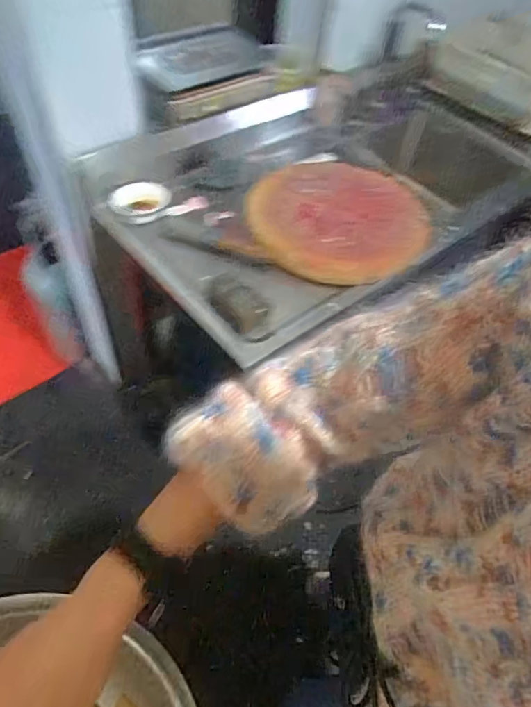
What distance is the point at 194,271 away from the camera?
3.446 feet

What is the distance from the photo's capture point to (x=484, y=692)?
0.289 meters

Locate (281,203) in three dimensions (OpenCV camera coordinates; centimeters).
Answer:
(3.5, -33.8, 109.0)

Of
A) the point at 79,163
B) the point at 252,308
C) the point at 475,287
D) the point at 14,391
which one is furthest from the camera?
the point at 14,391

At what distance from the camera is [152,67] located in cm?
121.7

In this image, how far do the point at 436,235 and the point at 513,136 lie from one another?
51.6cm

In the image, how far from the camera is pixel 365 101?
1.334m

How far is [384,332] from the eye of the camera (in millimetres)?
350

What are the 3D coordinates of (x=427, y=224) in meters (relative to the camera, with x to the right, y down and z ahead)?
(0.383, -0.305, 1.149)

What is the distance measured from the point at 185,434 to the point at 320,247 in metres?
0.743

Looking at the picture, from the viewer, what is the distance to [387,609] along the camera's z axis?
1.306 feet

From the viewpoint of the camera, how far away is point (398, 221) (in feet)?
3.671

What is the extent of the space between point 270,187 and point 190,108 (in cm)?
25.9

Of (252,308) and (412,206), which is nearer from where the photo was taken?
(252,308)

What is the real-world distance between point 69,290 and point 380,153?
1066 millimetres

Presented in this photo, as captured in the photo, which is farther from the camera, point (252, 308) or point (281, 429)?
point (252, 308)

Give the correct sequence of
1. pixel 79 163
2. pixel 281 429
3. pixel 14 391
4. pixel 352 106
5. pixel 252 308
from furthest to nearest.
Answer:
pixel 14 391
pixel 352 106
pixel 79 163
pixel 252 308
pixel 281 429

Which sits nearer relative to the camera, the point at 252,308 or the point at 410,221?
the point at 252,308

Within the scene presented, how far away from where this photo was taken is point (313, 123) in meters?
1.423

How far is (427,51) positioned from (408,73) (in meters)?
0.067

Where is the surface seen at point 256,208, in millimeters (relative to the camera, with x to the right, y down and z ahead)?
(-20, -326, 1092)

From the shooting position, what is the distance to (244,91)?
1.195 m

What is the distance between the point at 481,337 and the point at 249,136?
1.123 meters
